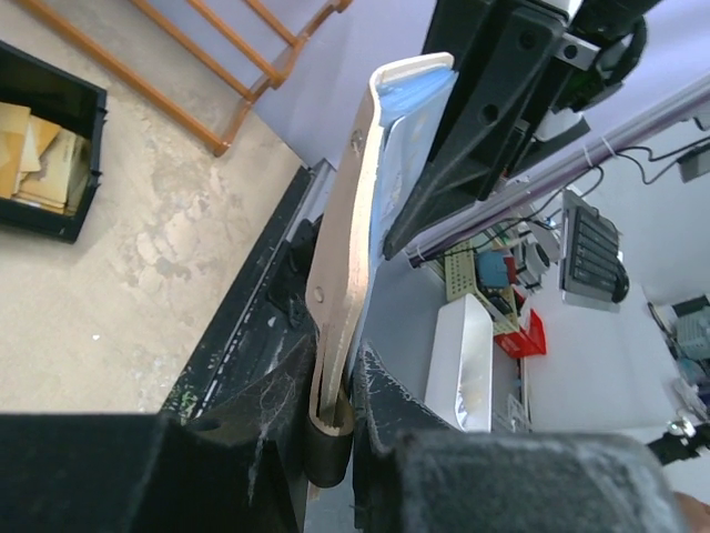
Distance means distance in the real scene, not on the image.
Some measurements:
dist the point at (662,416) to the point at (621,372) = 37.1 cm.
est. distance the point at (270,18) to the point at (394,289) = 53.7 cm.
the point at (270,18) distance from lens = 67.9 cm.
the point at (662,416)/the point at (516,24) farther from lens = The point at (662,416).
